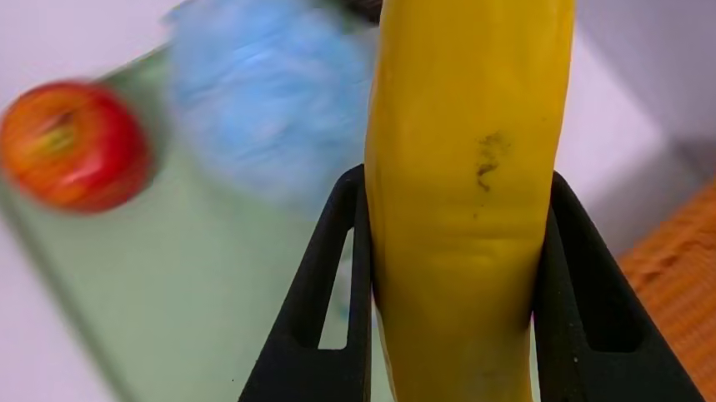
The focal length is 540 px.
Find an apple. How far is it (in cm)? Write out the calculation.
Pixel: (72, 147)
Edges: (36, 88), (107, 210)
Apparent size = √((107 - 36)² + (210 - 88)²) = 141 px
Real size ≈ 7.8 cm
Depth = focal length · real size / apparent size = 540 · 7.8 / 141 = 29.9 cm
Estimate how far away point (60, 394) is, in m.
0.325
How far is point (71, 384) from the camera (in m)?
0.327
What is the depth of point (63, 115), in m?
0.299
